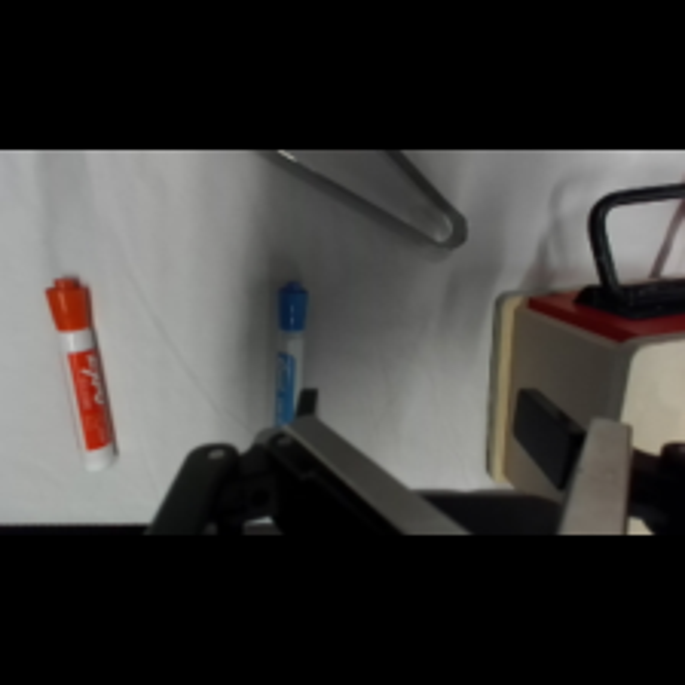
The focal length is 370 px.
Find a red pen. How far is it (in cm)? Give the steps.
Pixel: (84, 371)
Opposite edges: (66, 281), (98, 468)
Span in the image = √((98 − 66)² + (468 − 281)²) = 190 px
Real span ≈ 12.4 cm
Depth = focal length × real span / span in the image = 370 × 12.4 / 190 = 24.1 cm
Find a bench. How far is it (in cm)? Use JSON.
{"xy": [185, 230], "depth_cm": 21.6}
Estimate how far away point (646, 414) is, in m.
0.18
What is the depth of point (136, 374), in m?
0.24
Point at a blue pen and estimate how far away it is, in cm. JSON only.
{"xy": [288, 350], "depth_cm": 23.6}
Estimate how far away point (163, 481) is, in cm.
26.8
